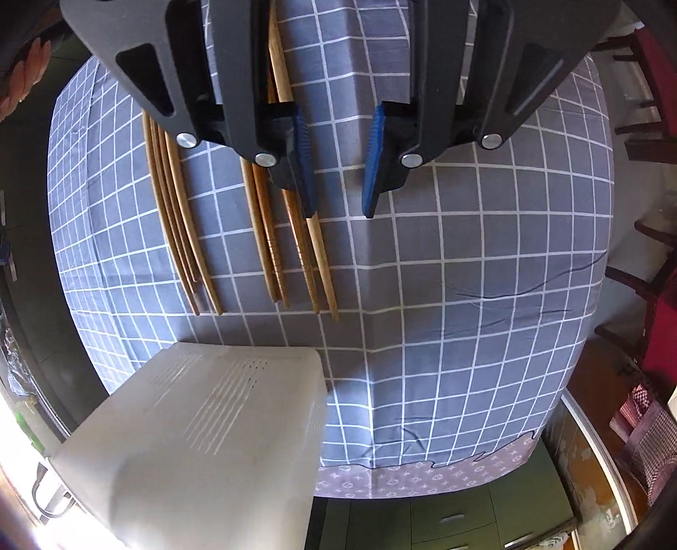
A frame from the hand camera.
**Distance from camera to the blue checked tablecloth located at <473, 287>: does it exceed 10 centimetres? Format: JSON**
{"estimate": true}

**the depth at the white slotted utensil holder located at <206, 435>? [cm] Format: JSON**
{"estimate_cm": 9.0}

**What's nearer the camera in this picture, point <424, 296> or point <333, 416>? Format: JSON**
{"estimate": "point <424, 296>"}

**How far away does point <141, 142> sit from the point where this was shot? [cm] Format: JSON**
{"estimate_cm": 13.4}

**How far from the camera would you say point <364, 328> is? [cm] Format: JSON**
{"estimate_cm": 15.9}

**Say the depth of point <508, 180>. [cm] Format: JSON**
{"estimate_cm": 12.2}

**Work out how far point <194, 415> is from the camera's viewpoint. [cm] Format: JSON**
{"estimate_cm": 10.1}

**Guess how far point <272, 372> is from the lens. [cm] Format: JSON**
{"estimate_cm": 14.0}

